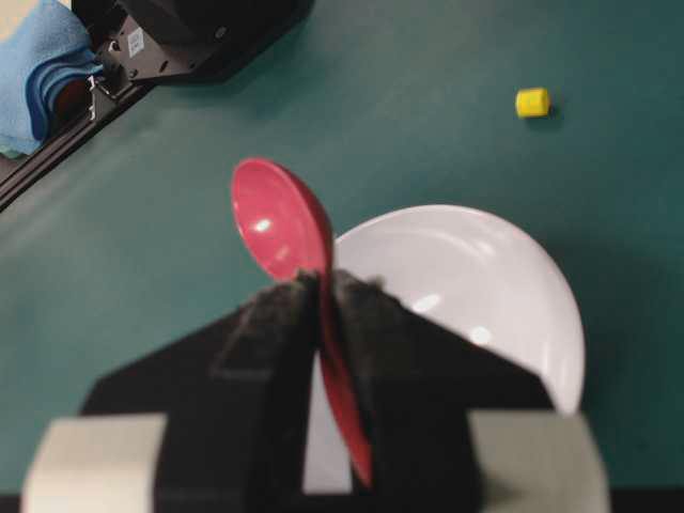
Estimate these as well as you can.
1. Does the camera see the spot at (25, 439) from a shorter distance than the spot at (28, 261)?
Yes.
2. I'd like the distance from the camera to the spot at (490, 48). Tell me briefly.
Its depth is about 444 millimeters.
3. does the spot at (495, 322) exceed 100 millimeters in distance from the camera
Yes.
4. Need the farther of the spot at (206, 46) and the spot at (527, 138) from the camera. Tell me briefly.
That would be the spot at (206, 46).
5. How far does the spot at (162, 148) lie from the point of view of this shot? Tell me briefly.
The camera is 583 millimeters from the spot at (162, 148).
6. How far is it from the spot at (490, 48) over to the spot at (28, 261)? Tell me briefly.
Looks like 427 millimeters.
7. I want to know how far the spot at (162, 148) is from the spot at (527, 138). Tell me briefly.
About 317 millimeters apart.
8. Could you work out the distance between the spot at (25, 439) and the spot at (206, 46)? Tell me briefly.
Approximately 331 millimeters.
